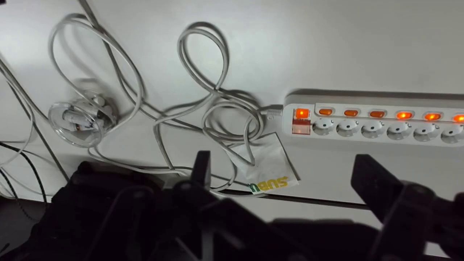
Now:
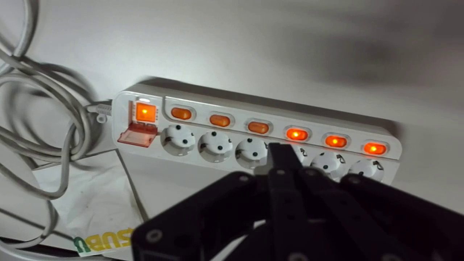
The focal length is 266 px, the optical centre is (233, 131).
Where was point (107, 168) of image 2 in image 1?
[270, 143]
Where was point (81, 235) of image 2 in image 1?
[254, 182]
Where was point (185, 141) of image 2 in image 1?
[324, 125]
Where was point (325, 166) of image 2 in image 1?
[423, 130]
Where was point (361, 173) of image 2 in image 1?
[450, 132]
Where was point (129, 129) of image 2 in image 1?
[293, 123]
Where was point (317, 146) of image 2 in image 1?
[419, 120]
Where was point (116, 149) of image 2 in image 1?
[275, 132]
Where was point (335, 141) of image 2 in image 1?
[432, 116]
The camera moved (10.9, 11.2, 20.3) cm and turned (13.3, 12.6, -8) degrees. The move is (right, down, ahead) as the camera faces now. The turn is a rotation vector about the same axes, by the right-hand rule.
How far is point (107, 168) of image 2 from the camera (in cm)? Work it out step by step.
Match in image 1: (270, 143)
Lens distortion: small
With the camera's turn undone = (270, 143) rotated by (-13.3, -12.6, 8) degrees = (205, 208)
Parallax in x = 205 - 107 = 98 px
Pixels from centre = 205 - 233 = -28 px
Depth = (focal length × move right - pixels from centre × move ahead) / parallax = (266 × 10.9 - (-28) × 20.3) / 98 = (2899.4 - (-568.4)) / 98 = 3467.8 / 98 = 35.4 cm
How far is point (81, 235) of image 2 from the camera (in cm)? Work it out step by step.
Match in image 1: (254, 182)
Lens distortion: small
With the camera's turn undone = (254, 182) rotated by (-13.3, -12.6, 8) degrees = (182, 250)
Parallax in x = 182 - 81 = 101 px
Pixels from centre = 182 - 233 = -51 px
Depth = (focal length × move right - pixels from centre × move ahead) / parallax = (266 × 10.9 - (-51) × 20.3) / 101 = (2899.4 - (-1035.3)) / 101 = 3934.7 / 101 = 39.0 cm
